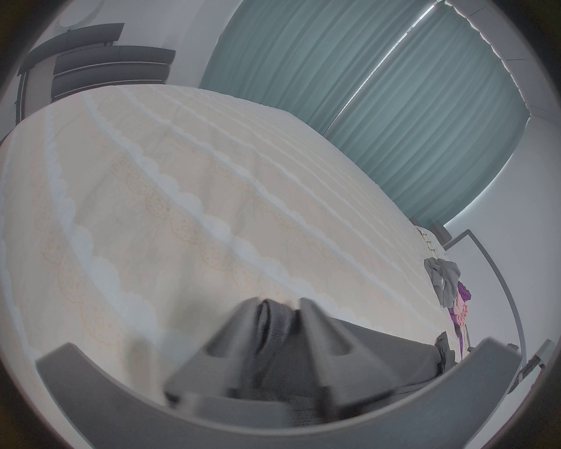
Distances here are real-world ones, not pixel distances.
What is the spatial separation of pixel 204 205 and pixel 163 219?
0.03 meters

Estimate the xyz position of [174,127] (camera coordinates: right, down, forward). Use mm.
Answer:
(-143, -133, 160)

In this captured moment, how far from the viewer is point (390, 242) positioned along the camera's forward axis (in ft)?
1.07

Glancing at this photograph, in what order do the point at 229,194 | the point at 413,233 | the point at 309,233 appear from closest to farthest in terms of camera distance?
the point at 229,194 < the point at 309,233 < the point at 413,233

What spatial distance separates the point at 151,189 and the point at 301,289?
14.4cm

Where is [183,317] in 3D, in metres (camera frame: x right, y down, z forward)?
(-0.051, 0.050, 0.065)

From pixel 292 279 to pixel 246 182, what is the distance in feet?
0.37

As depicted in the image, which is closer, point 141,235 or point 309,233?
point 141,235

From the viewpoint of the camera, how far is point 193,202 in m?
0.11

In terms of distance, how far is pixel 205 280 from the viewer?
8.4cm

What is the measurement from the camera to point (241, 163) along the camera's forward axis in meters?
0.18

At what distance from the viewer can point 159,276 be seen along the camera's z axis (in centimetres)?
7.0

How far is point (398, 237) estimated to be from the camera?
416 mm

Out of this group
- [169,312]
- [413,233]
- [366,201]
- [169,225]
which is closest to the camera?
[169,312]

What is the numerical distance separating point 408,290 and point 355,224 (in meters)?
0.18

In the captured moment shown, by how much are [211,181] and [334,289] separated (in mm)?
160

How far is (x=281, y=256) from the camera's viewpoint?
5.05 inches

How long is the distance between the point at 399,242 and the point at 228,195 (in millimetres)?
485

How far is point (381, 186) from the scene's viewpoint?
1.33 m

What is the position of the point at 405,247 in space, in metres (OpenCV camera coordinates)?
(0.403, 0.075, 0.399)

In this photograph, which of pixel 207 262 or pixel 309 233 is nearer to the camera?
pixel 207 262

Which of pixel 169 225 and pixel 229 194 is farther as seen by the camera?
pixel 229 194

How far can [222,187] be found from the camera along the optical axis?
140 mm
